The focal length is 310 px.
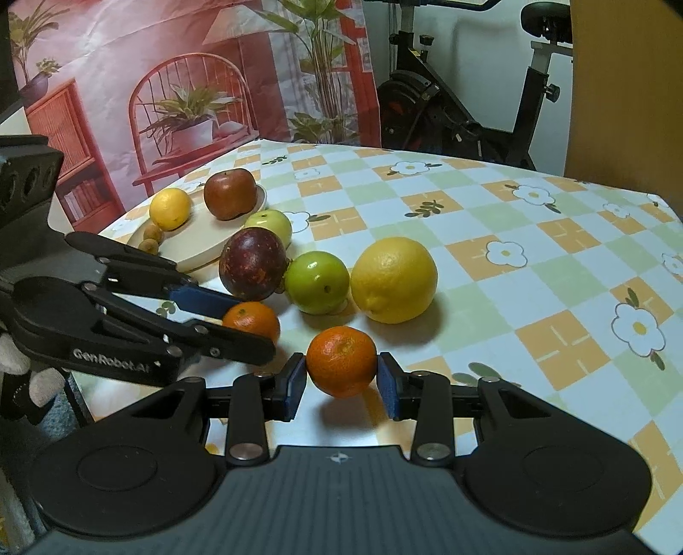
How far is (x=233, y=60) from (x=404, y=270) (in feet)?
3.289

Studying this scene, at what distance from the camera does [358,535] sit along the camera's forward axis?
0.035m

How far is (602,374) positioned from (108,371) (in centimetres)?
26.7

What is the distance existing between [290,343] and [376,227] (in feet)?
0.505

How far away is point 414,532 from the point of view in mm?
35

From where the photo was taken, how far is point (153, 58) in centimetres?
65.8

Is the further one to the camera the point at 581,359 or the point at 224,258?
the point at 224,258

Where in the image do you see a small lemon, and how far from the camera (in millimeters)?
(170, 208), 357 millimeters

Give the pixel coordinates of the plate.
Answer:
(201,248)

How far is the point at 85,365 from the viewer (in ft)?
0.299

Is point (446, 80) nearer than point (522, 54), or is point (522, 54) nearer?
point (522, 54)

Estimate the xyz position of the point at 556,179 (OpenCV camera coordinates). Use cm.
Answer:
(30.8, -14.4, 35.7)

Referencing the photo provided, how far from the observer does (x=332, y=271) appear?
211mm

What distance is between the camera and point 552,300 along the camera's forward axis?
202 mm

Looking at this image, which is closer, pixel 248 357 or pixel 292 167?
pixel 248 357

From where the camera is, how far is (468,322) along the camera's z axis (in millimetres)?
205

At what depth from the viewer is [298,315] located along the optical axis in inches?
9.32

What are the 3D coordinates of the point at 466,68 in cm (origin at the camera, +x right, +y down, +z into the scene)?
(54.4, -90.8, 106.0)

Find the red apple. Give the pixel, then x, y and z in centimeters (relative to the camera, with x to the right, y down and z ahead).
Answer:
[229,193], at (-12.5, -10.0, 34.0)

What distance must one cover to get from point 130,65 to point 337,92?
73.5 centimetres
